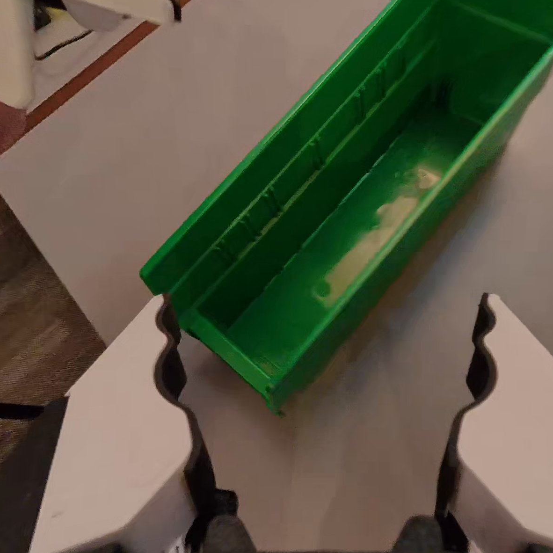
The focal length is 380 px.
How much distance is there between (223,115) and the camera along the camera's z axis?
1.317 ft

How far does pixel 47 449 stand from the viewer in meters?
0.07

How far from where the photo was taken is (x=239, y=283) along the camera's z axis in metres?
0.28

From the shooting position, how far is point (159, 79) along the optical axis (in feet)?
1.47

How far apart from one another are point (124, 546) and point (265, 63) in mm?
436

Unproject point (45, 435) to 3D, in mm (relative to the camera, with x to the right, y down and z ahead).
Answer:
(-45, 32, 78)

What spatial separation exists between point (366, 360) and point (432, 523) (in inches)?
8.66

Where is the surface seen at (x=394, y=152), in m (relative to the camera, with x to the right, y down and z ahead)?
(0.104, -0.104, 0.329)

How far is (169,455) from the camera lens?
0.07 meters

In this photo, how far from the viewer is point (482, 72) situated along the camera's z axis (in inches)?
11.18

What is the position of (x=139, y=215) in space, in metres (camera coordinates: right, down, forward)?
(-0.123, -0.051, 0.381)

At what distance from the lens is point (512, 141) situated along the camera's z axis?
0.30 meters

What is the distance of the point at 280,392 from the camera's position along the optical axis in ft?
0.64

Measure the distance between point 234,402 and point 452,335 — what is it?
17.0cm

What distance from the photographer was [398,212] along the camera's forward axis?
1.004ft

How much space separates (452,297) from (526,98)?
13.2cm
